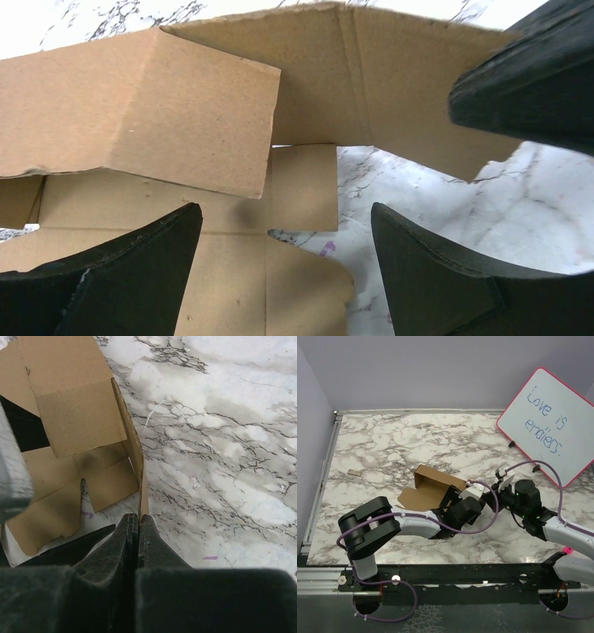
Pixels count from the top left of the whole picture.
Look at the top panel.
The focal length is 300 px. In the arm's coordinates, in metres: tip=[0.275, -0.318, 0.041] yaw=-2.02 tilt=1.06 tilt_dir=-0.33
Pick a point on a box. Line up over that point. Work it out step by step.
Box: pixel (175, 119)
Where the gripper would land: (285, 209)
Error right in the picture ≈ -0.011 m
Error up in the picture ≈ 0.020 m
Picture right, in the arm's axes = (cos(yaw), sin(yaw)) = (cos(-2.02), sin(-2.02)) = (-0.434, -0.901)
Picture up, in the arm's axes = (-sin(yaw), cos(yaw)) = (0.901, -0.434)
Move = error right × picture right + error up × picture up = -0.011 × (-0.434, -0.901) + 0.020 × (0.901, -0.434) = (0.023, 0.001) m
Target = tip + move = (0.275, -0.318) + (0.023, 0.001) = (0.298, -0.317) m
Length of the move = √(0.023² + 0.001²) = 0.023 m
Lined up already (within 0.02 m)? 0.023 ≥ 0.02, so no
